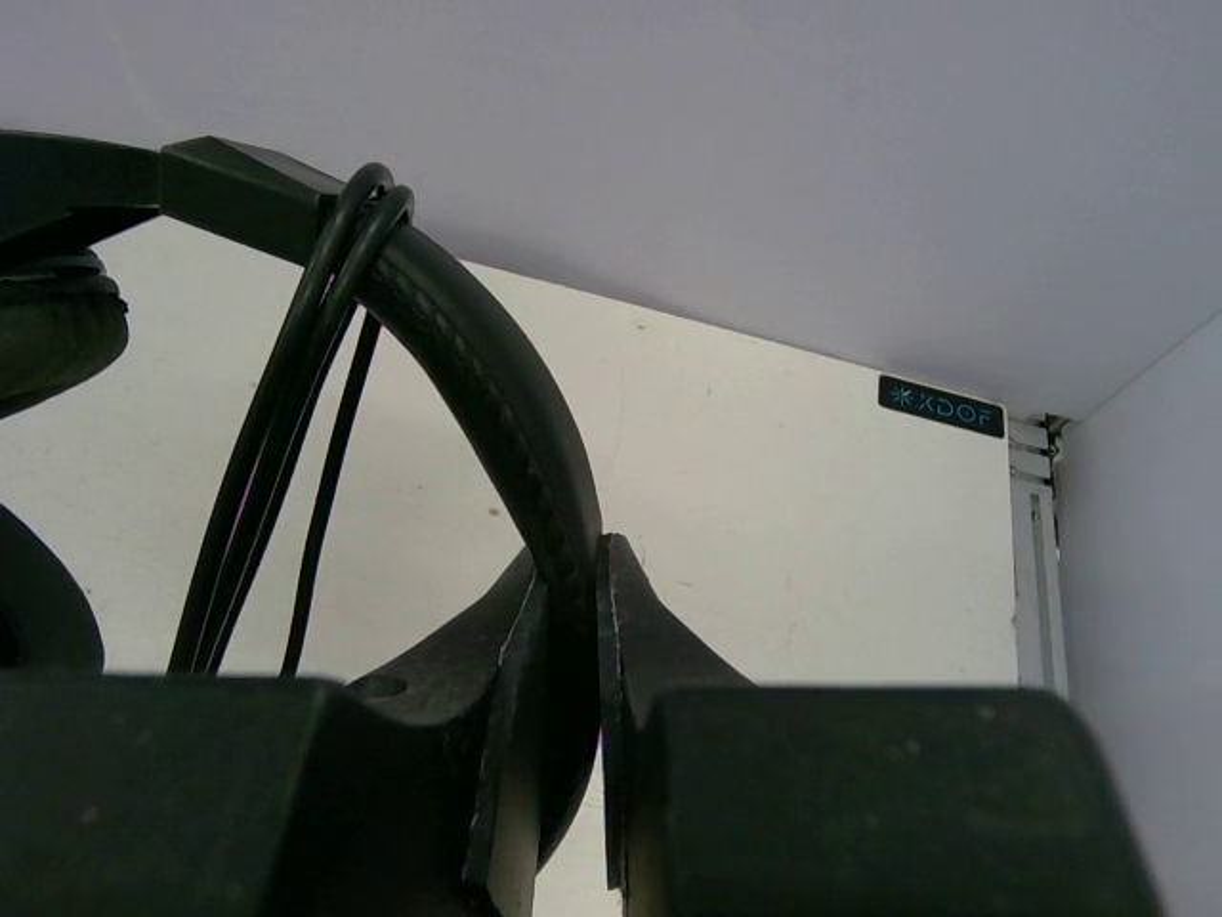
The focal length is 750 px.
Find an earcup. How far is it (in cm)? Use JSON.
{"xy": [62, 306], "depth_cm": 12.0}
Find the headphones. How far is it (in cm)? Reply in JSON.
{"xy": [73, 191], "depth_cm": 11.1}
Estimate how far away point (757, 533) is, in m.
0.55
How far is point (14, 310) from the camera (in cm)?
11.5
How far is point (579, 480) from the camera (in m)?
0.12
